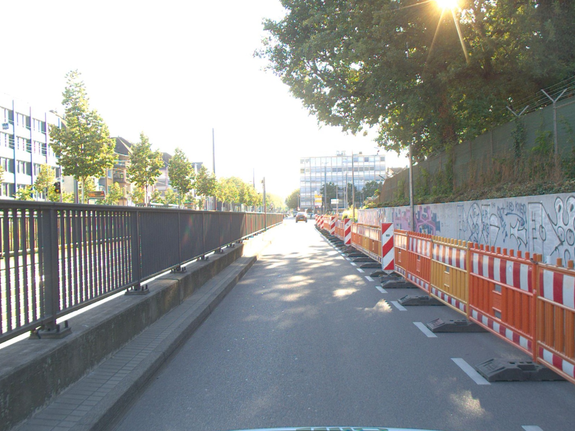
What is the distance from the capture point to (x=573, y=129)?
13585 mm

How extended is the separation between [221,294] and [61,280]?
5355 millimetres

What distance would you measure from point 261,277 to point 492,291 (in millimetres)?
7599

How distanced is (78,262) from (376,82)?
17.7 metres

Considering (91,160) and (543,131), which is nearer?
(543,131)

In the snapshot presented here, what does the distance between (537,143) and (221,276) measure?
9356 mm

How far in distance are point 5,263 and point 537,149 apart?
14597mm

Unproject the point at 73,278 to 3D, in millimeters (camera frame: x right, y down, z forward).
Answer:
(-1854, 519, 5123)

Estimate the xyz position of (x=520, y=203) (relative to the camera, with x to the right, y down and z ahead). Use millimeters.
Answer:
(5195, -267, 12720)

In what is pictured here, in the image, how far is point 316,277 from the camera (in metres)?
13.8

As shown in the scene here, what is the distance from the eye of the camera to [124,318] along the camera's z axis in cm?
592

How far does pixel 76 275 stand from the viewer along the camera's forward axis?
17.0ft

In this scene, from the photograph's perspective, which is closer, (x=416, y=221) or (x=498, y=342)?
(x=498, y=342)

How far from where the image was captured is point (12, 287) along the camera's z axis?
13.3 ft

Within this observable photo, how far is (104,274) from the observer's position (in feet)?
19.6

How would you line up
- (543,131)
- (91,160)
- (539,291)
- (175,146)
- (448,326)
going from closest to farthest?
(539,291) < (448,326) < (543,131) < (91,160) < (175,146)

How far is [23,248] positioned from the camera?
428cm

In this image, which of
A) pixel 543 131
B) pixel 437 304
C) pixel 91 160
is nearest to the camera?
pixel 437 304

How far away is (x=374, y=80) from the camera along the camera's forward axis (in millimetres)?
19222

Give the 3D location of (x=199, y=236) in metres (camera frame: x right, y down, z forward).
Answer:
(-1.73, 0.40, 11.57)

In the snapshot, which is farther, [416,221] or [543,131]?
[416,221]

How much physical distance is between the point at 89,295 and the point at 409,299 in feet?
18.6

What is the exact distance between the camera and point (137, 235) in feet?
23.3
